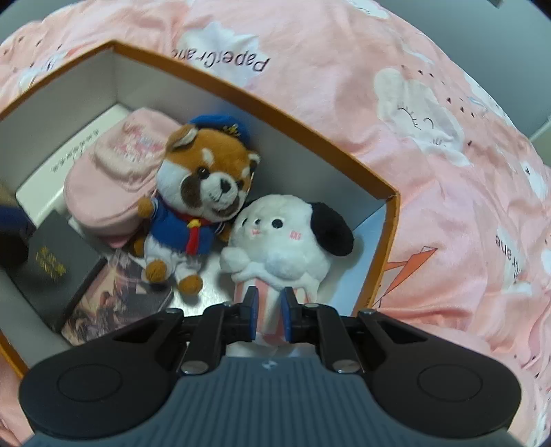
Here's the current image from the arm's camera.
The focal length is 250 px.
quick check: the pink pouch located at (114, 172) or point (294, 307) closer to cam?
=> point (294, 307)
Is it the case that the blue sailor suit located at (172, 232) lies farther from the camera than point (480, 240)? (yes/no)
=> No
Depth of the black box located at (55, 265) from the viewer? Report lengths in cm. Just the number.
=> 14.8
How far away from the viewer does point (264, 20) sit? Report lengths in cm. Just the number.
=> 27.1
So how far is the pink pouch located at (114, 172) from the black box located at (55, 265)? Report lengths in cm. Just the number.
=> 8.9
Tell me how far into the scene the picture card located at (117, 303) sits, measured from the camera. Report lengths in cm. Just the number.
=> 16.5
